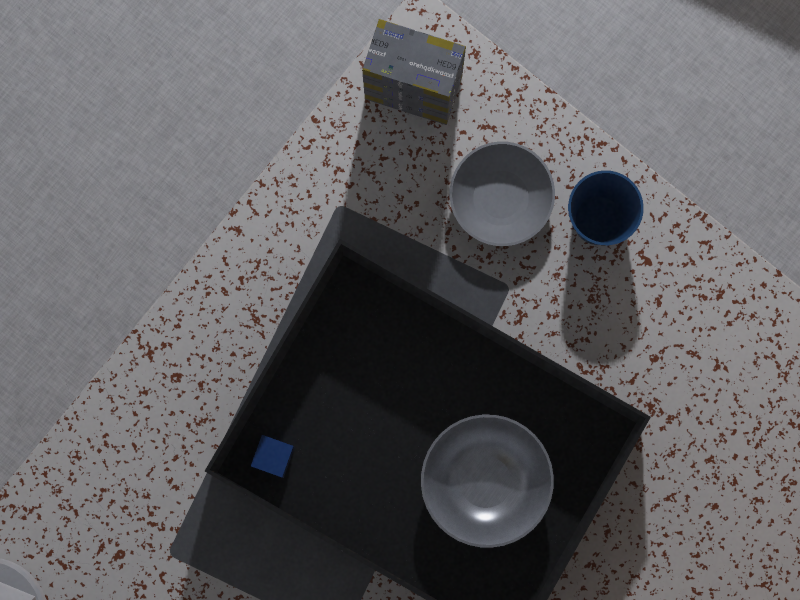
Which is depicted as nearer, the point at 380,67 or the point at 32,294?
the point at 380,67

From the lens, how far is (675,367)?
2968 millimetres

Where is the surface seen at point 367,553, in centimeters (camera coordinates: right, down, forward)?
(-3.7, 29.2, 294.5)

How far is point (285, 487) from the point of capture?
2.952 meters

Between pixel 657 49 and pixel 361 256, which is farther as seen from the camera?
pixel 657 49

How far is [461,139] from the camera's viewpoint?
2.993 m

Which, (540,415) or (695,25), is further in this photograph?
(695,25)

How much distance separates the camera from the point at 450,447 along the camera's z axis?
9.628ft

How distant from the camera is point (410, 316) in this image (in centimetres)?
297.1

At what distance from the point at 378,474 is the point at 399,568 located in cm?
11.1

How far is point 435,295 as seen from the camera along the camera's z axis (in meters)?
2.855

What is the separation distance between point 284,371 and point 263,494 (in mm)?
144

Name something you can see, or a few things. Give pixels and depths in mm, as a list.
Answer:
- box (413, 71): 2809 mm

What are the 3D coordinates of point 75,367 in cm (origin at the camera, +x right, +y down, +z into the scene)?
(-45.8, 9.5, 361.1)

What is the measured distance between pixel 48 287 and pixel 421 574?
919 millimetres

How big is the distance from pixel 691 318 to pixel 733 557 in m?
0.280

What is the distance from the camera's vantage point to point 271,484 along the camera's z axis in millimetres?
2953

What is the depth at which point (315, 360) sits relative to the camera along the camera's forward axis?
296.6cm
